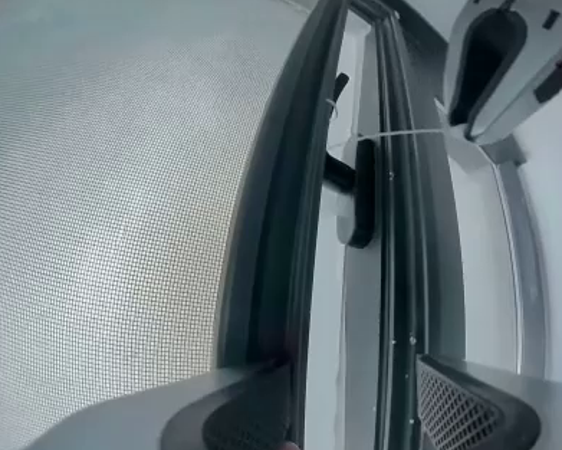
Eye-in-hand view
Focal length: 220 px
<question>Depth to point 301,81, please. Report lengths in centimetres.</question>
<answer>16.0 cm</answer>
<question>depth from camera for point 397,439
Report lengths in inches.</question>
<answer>3.6 in</answer>
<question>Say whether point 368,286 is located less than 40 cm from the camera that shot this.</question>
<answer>yes</answer>
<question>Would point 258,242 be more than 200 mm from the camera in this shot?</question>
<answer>no</answer>
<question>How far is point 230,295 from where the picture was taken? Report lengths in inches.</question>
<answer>4.3 in</answer>
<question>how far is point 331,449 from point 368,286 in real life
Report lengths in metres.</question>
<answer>0.160 m</answer>
